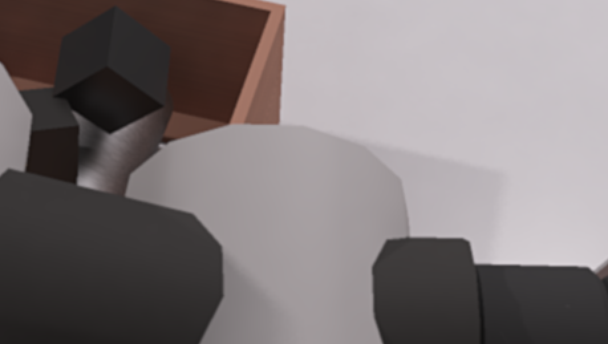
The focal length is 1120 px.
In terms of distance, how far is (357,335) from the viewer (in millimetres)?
345

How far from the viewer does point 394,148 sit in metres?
0.780

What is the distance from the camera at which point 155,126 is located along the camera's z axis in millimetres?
716

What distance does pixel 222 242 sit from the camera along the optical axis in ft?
1.167

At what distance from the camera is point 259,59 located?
2.168 ft

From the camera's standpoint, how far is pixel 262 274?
0.348 m

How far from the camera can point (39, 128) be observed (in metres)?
0.612

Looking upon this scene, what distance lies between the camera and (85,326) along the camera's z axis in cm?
32.1
